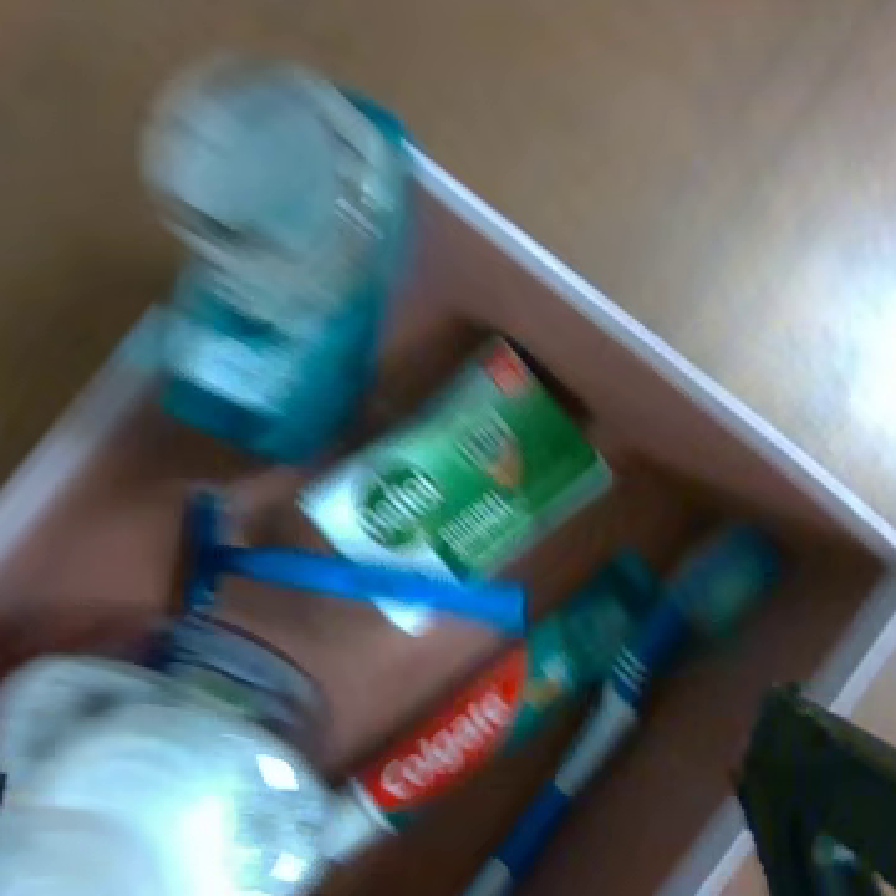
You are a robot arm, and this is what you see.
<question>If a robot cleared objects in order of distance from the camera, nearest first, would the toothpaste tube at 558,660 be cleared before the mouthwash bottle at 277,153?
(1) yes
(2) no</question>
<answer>2</answer>
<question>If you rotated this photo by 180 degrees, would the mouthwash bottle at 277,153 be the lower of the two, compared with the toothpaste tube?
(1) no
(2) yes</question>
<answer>2</answer>
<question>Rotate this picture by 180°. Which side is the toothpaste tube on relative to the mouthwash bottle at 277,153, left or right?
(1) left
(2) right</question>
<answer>1</answer>
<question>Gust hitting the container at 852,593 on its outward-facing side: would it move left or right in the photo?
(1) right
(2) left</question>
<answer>2</answer>
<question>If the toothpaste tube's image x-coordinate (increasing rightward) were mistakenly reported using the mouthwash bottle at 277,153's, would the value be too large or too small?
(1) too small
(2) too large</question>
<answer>1</answer>
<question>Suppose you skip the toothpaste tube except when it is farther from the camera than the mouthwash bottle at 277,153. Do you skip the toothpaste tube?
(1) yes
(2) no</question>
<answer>2</answer>
